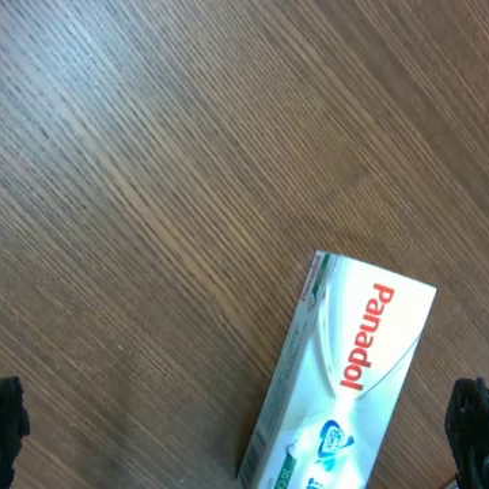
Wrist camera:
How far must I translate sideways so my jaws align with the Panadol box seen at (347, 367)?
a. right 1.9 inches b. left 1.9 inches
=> a
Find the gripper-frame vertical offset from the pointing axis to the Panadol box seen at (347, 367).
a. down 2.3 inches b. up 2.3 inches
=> a
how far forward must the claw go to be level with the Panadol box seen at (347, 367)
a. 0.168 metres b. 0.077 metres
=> b
